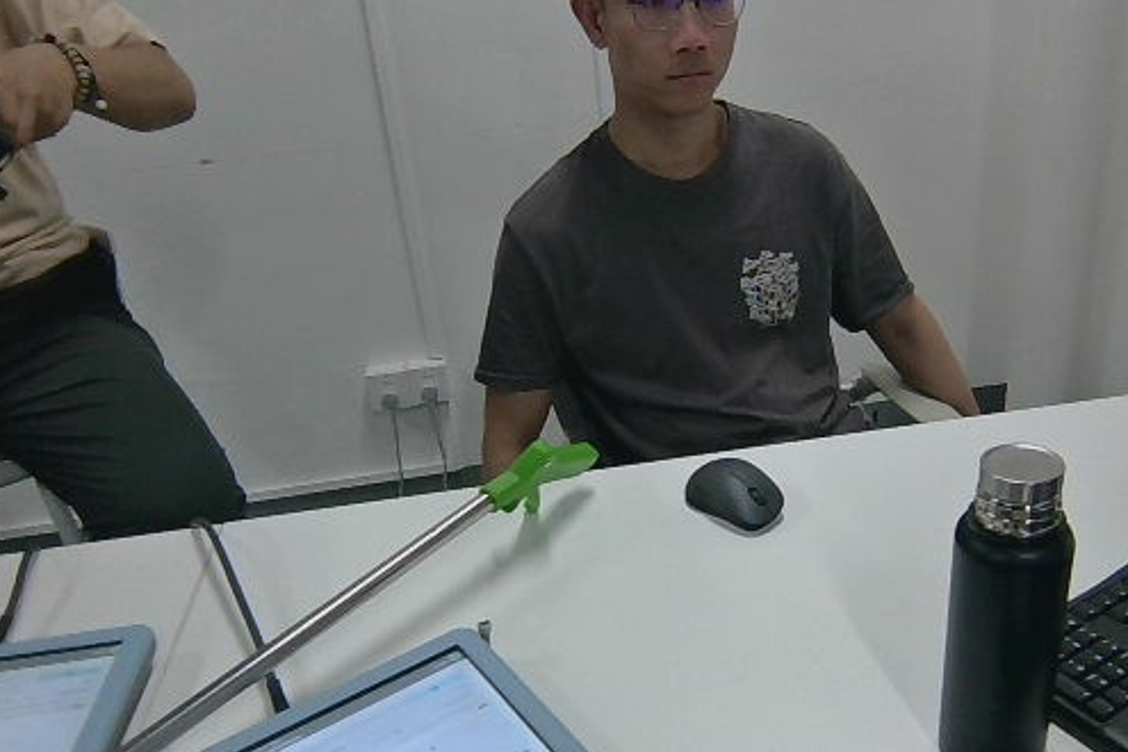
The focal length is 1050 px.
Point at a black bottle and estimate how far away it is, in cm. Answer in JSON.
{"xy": [1012, 536], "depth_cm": 62.0}
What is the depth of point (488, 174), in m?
2.138
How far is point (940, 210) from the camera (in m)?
2.356
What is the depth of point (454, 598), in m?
0.917
